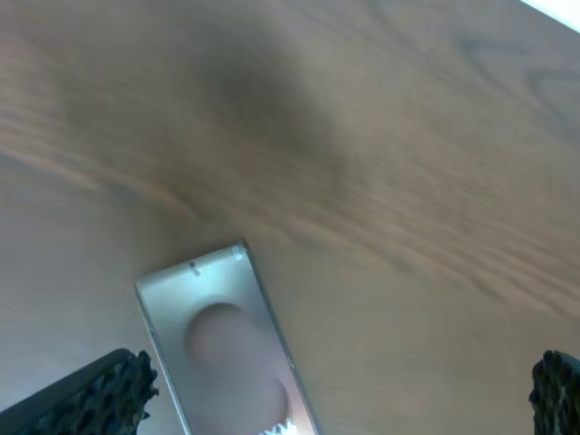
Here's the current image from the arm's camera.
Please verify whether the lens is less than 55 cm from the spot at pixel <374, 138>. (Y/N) Y
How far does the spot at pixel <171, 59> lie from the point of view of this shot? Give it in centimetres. 34.9 cm
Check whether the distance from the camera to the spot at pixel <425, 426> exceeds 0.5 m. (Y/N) N
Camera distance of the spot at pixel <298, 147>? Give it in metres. 0.362 m
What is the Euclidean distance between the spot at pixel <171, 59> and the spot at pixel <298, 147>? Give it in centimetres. 11.6 cm
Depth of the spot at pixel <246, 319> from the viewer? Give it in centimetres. 31.1 cm
